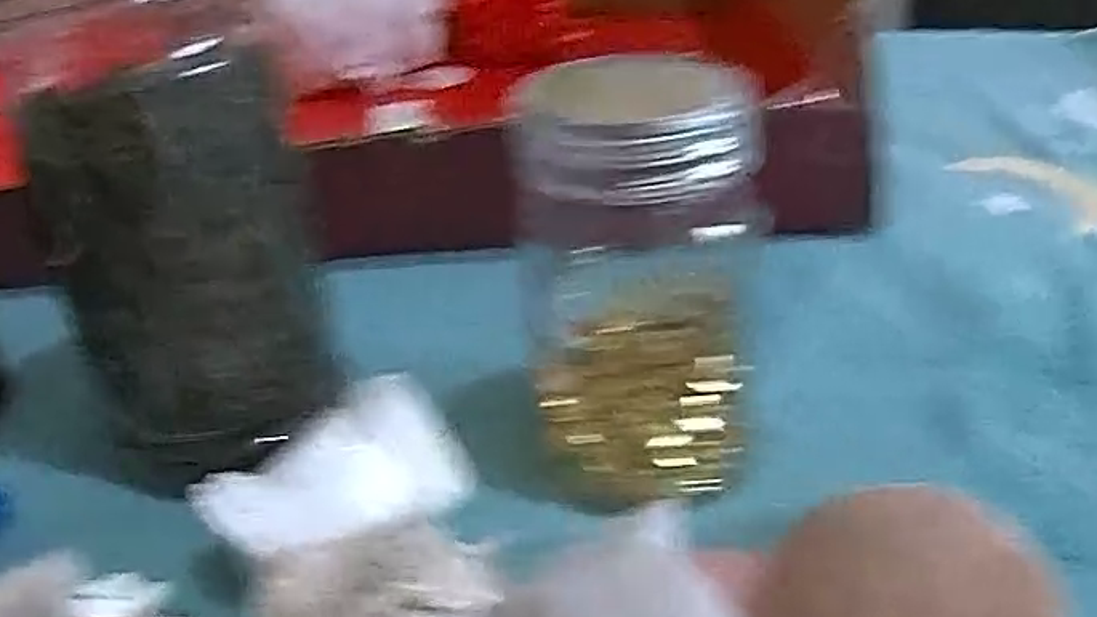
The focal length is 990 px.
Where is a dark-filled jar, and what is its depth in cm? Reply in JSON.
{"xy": [167, 177], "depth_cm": 17.7}
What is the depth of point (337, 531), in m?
0.18
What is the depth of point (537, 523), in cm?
19.1
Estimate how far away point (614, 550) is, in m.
0.15
